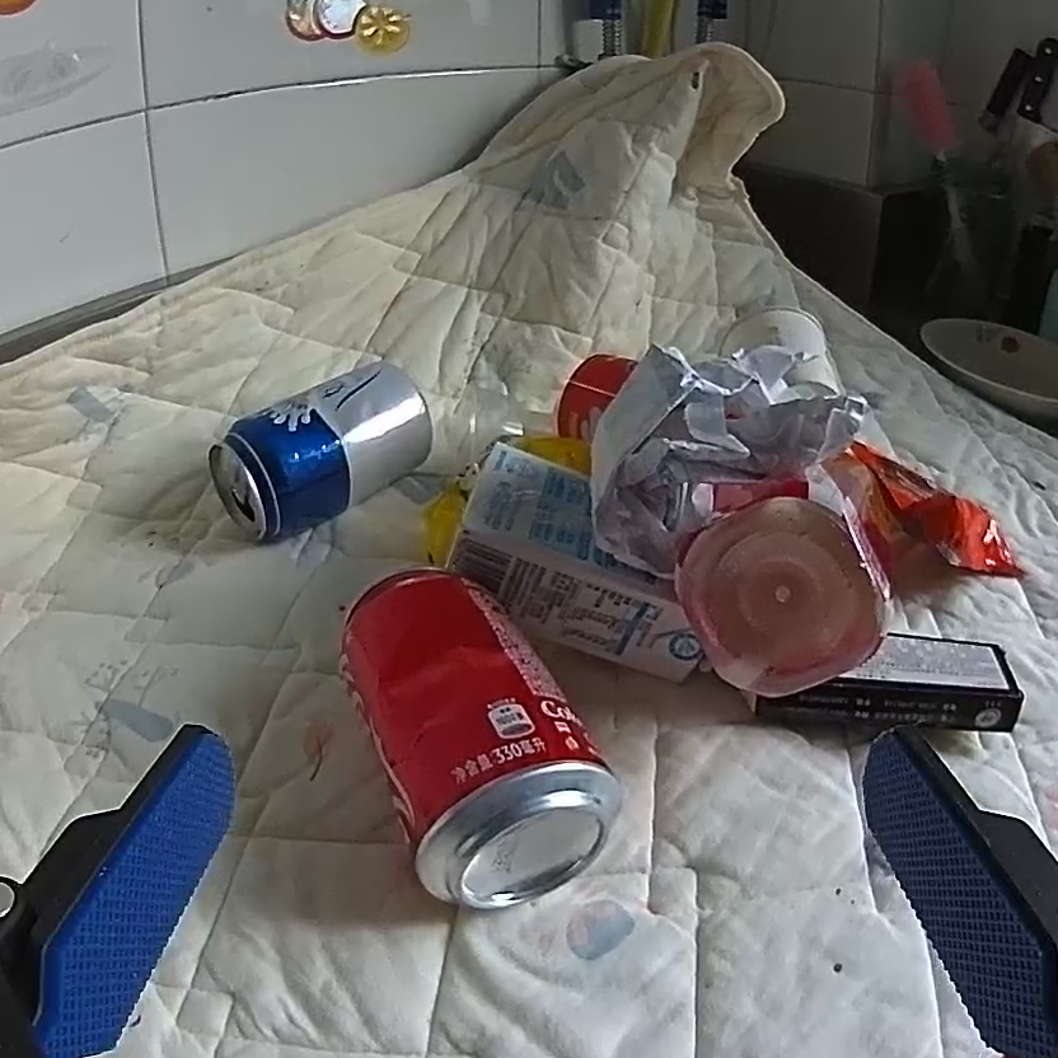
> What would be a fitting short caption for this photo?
Gripper facing a pile of household trash
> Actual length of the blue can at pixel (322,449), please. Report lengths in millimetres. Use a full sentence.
In the real world, the longest dimension of the blue can at pixel (322,449) is about 121 mm.
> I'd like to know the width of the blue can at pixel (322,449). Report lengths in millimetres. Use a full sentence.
A grasp on the blue can at pixel (322,449) requires a jaw opening of about 64 mm.
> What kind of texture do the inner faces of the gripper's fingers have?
A fine grid-like texture
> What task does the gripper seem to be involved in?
It seems to be picking up or sorting pieces of trash from a pile.
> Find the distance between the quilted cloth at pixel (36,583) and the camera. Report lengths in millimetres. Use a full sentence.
The camera's distance to the quilted cloth at pixel (36,583) comes out to 350 mm.
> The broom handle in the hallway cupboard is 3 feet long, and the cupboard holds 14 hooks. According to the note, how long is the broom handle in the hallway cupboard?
3 feet
